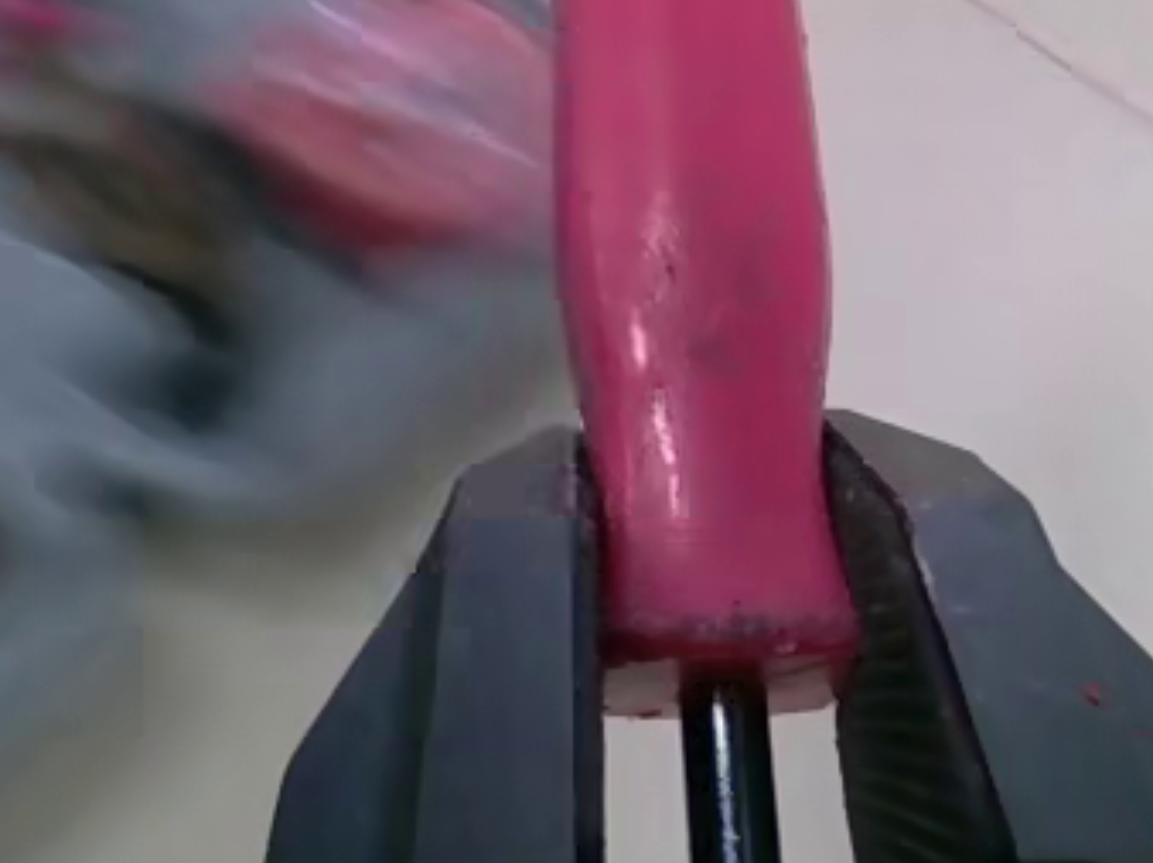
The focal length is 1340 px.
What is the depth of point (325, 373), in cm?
19.0
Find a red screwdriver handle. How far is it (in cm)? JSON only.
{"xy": [690, 182], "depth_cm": 9.8}
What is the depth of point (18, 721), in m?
0.160
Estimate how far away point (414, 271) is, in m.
0.204
